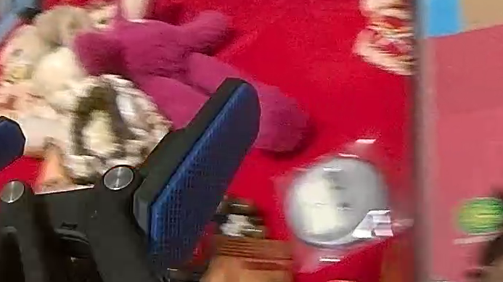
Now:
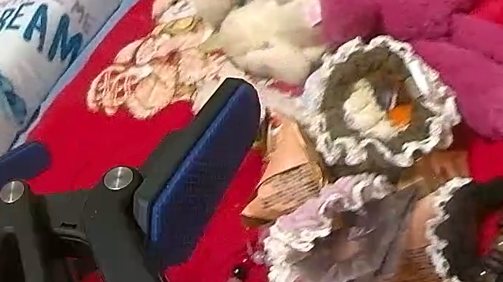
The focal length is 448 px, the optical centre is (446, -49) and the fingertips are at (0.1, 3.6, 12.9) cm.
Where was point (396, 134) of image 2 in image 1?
[107, 152]
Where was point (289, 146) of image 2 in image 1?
[51, 164]
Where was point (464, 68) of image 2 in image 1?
[176, 100]
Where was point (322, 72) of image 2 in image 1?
[71, 105]
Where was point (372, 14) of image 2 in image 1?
[115, 55]
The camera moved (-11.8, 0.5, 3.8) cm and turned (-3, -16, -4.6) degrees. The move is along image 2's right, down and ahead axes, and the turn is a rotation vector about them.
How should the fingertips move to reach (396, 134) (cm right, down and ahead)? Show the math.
In image 1: (107, 152)
Lens distortion: too large to triangulate
Estimated depth ≈ 19.0 cm
Right of the camera ≈ -2.3 cm
Down from the camera ≈ 8.3 cm
Offset = (right, down, depth) - fingertips = (-2.3, 8.3, 19.0) - (0.1, 3.6, 12.9) = (-2.4, 4.7, 6.1) cm
Between the fingers? no
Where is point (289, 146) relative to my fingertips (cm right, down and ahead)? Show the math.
In image 1: (51, 164)
Lens distortion: too large to triangulate
Estimated depth ≈ 19.6 cm
Right of the camera ≈ -7.8 cm
Down from the camera ≈ 9.6 cm
Offset = (right, down, depth) - fingertips = (-7.8, 9.6, 19.6) - (0.1, 3.6, 12.9) = (-7.9, 6.0, 6.7) cm
Between the fingers? no
